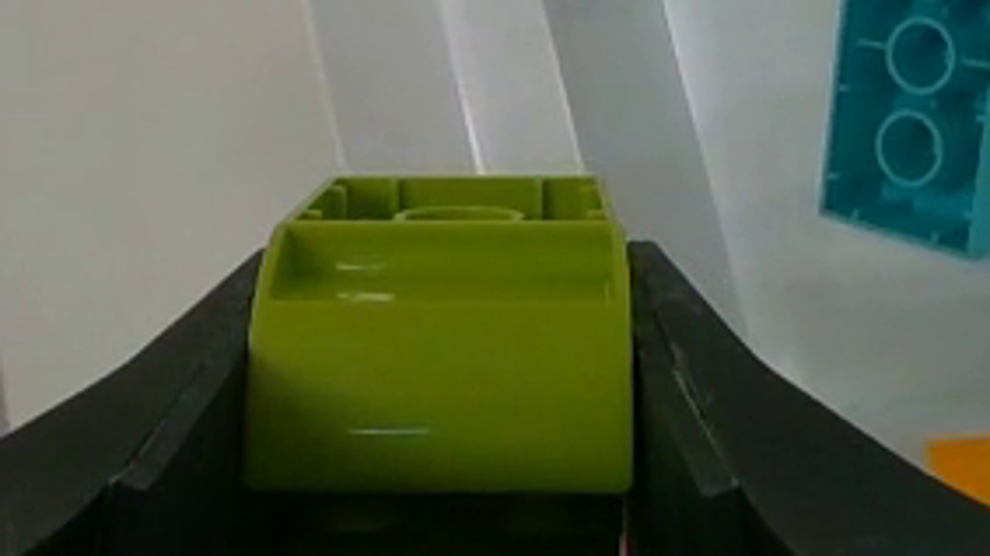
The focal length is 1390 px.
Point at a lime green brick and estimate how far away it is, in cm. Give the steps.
Position in the image: (439, 344)
Edge pixels: (253, 335), (627, 335)
Span in the image = 627 - 253 = 374 px
Real span ≈ 3.1 cm
Distance = focal length × real span / span in the image = 1390 × 3.1 / 374 = 11.5 cm
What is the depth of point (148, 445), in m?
0.091
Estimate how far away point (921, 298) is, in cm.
26.0
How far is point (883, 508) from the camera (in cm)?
7.8
